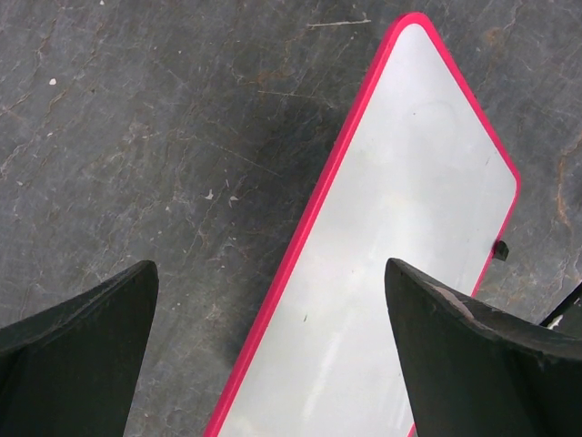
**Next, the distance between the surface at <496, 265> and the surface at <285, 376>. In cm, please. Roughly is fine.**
About 31 cm.

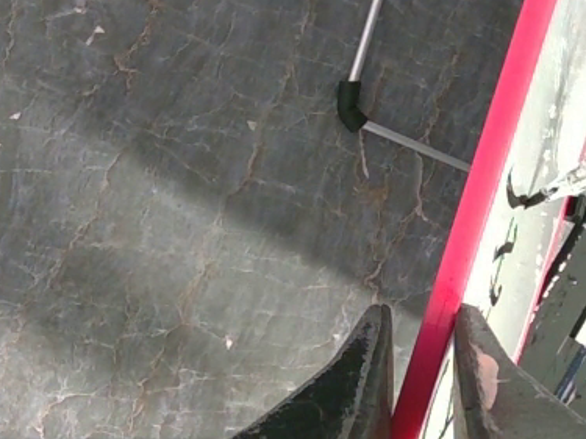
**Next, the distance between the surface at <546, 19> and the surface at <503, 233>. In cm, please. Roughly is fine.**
About 6 cm.

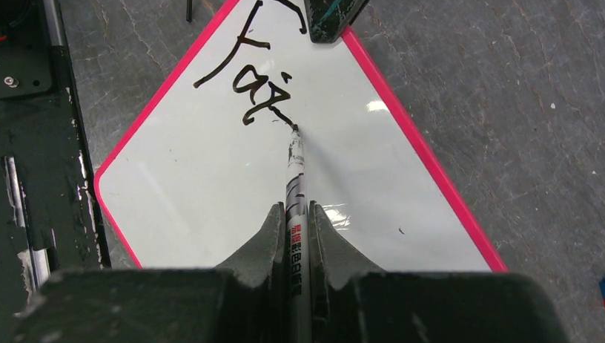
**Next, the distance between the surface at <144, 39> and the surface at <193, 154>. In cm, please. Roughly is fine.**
About 21 cm.

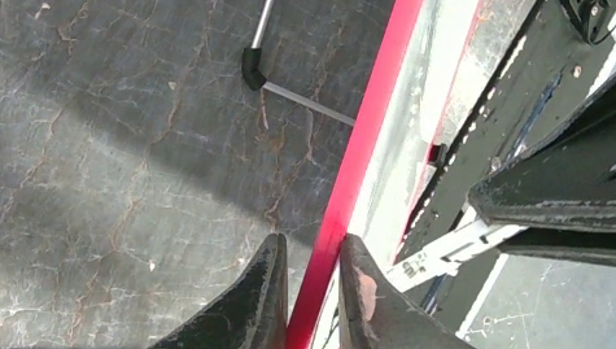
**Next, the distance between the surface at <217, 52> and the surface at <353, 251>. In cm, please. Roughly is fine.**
About 23 cm.

